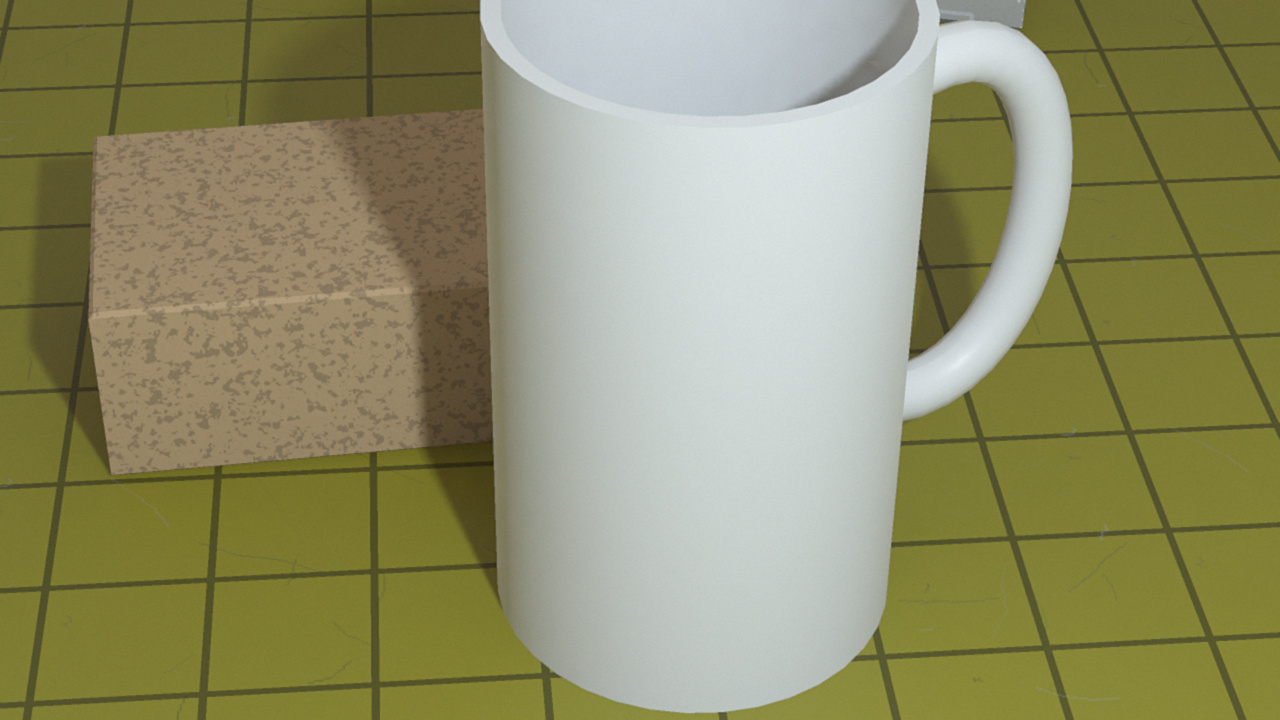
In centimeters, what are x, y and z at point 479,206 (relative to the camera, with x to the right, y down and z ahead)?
(-3.0, -2.8, 46.7)

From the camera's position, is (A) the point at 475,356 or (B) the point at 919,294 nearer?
(A) the point at 475,356

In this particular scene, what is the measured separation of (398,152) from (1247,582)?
0.576ft

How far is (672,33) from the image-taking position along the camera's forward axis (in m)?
0.41

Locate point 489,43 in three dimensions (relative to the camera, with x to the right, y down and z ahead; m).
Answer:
(-0.022, -0.046, 0.365)

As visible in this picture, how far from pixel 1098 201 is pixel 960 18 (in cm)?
7.9

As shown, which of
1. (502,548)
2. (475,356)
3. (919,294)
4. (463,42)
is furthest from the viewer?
(463,42)

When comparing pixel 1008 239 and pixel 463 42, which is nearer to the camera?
pixel 1008 239

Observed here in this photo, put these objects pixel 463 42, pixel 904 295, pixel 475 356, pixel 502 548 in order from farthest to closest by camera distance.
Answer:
pixel 463 42
pixel 475 356
pixel 502 548
pixel 904 295

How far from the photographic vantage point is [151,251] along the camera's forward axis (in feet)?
1.49

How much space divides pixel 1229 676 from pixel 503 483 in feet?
0.41

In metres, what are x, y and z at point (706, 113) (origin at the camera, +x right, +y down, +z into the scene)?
(0.011, -0.041, 0.421)

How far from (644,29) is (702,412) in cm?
7.0

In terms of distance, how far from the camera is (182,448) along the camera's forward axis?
45.9 centimetres

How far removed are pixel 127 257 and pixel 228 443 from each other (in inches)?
1.50

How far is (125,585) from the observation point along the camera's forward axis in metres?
0.44

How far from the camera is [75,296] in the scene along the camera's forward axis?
1.660ft

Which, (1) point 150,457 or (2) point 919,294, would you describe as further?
(2) point 919,294

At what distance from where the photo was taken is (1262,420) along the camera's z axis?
47.8 centimetres

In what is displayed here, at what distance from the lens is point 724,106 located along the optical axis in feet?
1.38

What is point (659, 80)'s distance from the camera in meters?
0.42

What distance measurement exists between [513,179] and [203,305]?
9.3 cm

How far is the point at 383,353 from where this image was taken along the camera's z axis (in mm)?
453
